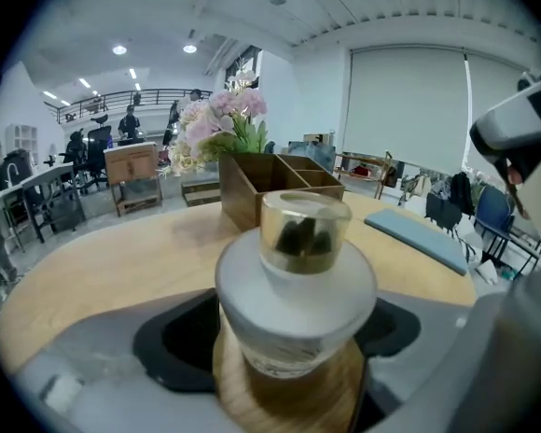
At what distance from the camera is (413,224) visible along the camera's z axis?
23.1 centimetres

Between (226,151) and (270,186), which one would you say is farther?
(270,186)

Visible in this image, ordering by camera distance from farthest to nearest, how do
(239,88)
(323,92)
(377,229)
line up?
1. (323,92)
2. (377,229)
3. (239,88)

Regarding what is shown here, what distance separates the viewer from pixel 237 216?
0.698 feet

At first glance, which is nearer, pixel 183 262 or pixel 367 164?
pixel 183 262

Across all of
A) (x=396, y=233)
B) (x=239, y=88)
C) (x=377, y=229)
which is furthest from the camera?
(x=377, y=229)

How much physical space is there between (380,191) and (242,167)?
1831 mm

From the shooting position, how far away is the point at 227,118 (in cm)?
15.2

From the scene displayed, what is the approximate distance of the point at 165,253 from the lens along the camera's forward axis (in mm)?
157

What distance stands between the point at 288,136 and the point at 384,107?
1.618 meters

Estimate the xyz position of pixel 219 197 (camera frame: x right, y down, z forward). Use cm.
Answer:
(-58.0, -21.7, 156.6)

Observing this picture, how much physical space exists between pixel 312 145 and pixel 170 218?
5.601 feet

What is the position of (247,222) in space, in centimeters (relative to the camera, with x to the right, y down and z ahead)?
(-3.0, 0.8, 18.3)

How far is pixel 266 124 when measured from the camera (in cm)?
272.3

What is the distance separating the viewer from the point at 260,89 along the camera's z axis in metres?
2.557

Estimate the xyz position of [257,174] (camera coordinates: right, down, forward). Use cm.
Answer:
(-2.3, -7.6, 24.8)

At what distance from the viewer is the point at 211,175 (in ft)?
6.542

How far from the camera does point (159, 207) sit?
142.7cm

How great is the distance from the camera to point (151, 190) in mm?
1562

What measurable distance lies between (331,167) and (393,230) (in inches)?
72.94

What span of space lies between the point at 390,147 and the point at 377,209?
5.823ft

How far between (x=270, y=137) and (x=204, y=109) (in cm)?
298.1

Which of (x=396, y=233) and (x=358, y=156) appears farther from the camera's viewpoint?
(x=358, y=156)
